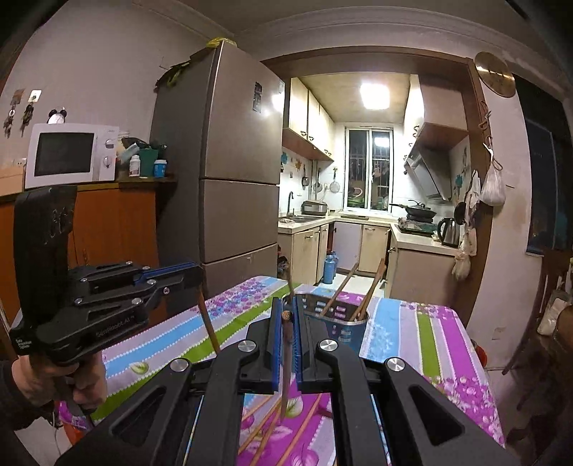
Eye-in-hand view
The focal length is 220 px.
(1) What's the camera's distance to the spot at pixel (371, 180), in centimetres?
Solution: about 322.3 centimetres
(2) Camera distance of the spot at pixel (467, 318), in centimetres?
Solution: about 99.2 centimetres
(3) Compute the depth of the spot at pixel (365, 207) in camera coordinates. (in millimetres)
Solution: about 3342 millimetres
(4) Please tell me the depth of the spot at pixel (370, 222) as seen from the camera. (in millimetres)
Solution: about 2838 millimetres
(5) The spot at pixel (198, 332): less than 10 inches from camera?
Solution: no
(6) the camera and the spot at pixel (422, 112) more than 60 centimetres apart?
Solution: yes
